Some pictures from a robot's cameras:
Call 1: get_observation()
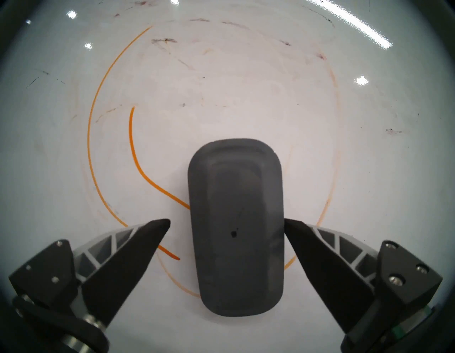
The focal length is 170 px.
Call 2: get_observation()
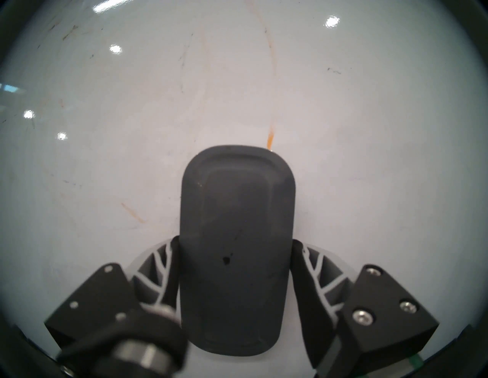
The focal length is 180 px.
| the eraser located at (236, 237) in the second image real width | 6 cm |
